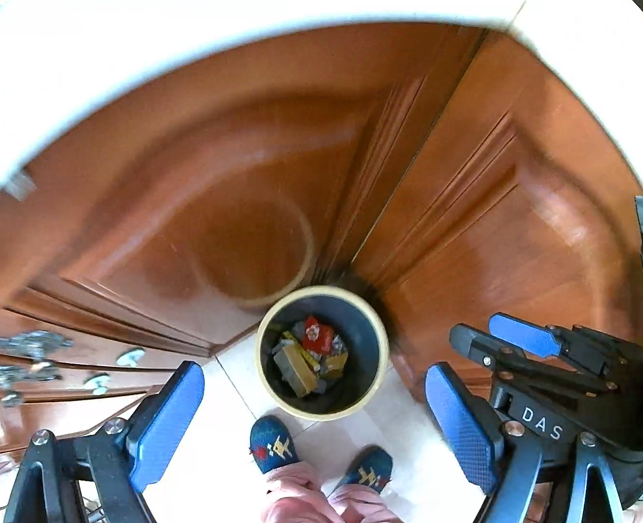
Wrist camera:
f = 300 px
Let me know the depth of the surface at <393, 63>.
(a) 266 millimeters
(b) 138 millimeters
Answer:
(b) 138 millimeters
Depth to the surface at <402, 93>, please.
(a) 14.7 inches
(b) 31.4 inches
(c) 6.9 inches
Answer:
(c) 6.9 inches
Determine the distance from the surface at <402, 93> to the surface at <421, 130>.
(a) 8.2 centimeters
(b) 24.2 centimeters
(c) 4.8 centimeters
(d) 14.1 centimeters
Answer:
(a) 8.2 centimeters
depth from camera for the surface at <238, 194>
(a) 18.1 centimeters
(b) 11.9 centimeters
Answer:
(a) 18.1 centimeters
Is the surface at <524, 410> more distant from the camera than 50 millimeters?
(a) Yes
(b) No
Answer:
(a) Yes
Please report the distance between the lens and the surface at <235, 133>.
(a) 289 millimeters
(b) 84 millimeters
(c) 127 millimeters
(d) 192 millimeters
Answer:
(c) 127 millimeters
